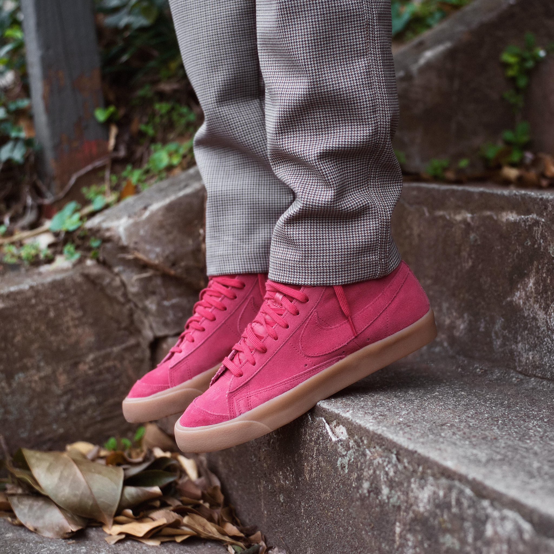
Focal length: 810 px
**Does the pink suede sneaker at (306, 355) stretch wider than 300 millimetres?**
Nope

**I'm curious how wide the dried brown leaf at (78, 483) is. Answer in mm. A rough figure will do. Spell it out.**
Fifty-nine millimetres

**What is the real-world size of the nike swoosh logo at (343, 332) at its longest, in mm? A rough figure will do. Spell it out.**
One hundred twenty-six millimetres

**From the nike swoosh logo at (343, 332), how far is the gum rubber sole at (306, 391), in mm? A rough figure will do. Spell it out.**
Sixty-nine millimetres

